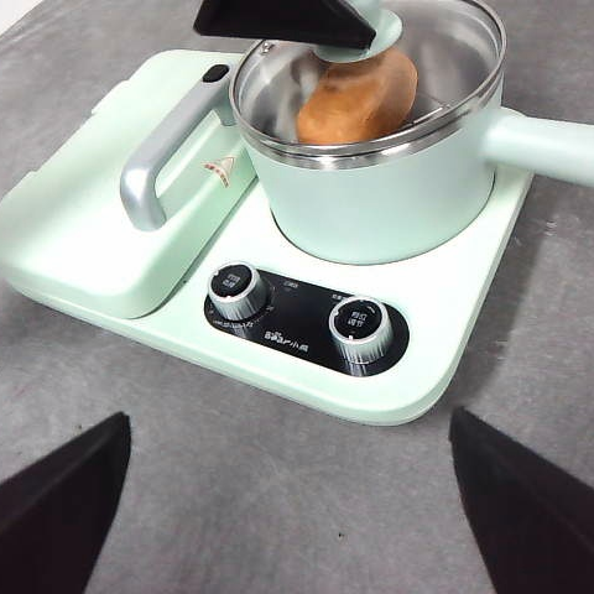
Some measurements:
<question>Could you tell me the side and height adjustment to line the gripper up with the orange-brown potato, in m? Round it.</question>
<answer>right by 0.04 m and up by 0.06 m</answer>
<question>Robot, how far forward along the gripper's pointing direction is the orange-brown potato from your fingertips, in m? Round it.</question>
<answer>approximately 0.23 m</answer>
